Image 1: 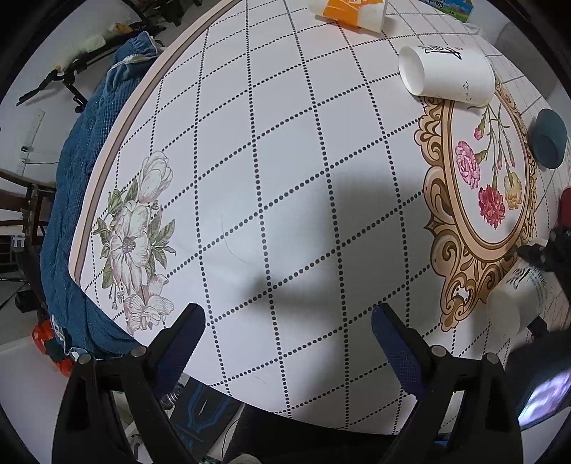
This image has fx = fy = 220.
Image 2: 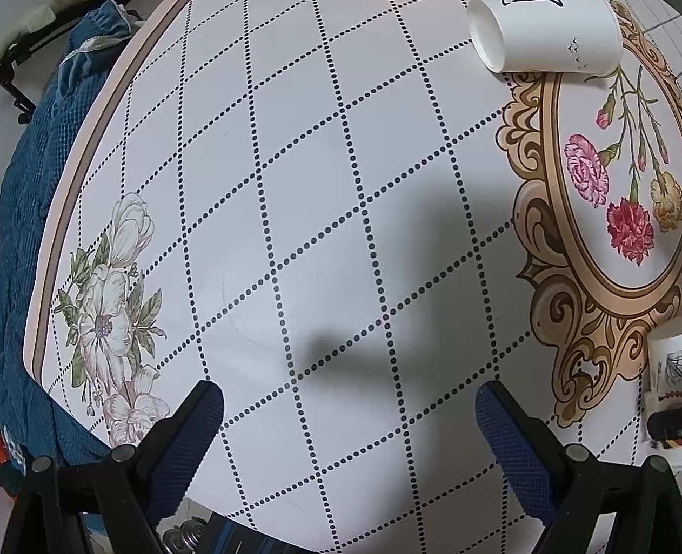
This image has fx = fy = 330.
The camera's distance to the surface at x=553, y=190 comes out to 167 millimeters.
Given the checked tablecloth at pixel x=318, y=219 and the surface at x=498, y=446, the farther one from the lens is the checked tablecloth at pixel x=318, y=219.
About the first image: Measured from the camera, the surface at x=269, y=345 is 172 millimeters away.
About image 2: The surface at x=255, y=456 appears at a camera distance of 182 millimeters.
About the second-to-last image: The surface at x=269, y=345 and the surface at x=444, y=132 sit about 262 millimeters from each other.
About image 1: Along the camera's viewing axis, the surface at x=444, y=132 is 155 millimeters out.
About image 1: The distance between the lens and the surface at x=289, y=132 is 170 millimeters.
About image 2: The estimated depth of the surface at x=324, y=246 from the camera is 183 millimeters.
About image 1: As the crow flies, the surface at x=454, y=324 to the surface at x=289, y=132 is 237 millimeters.
